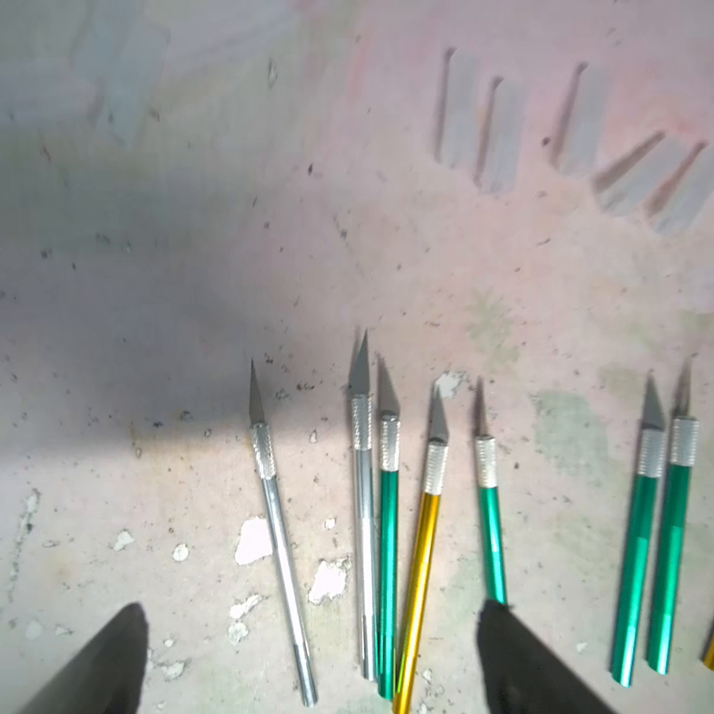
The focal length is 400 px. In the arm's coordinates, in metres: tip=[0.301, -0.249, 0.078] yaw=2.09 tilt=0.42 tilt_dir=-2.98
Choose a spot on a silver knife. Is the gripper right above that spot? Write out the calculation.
Silver knife: at (278, 526)
Spot straight below the gripper: (285, 497)
Gap right in the image ≈ -0.003 m
Gap up in the image ≈ -0.011 m
Image right, in the arm's axes = (cos(yaw), sin(yaw)) = (cos(2.09), sin(2.09)) = (-0.496, 0.868)
Image up, in the arm's axes = (-sin(yaw), cos(yaw)) = (-0.868, -0.496)
Move = gap right * image right + gap up * image up = -0.003 * (-0.496, 0.868) + (-0.011) * (-0.868, -0.496) = (0.011, 0.003) m
Target = tip + move = (0.301, -0.249) + (0.011, 0.003) = (0.312, -0.246) m
Length of the move = sqrt(0.011^2 + 0.003^2) = 0.011 m
Lined up (within 0.02 m)? 0.011 < 0.02, so yes
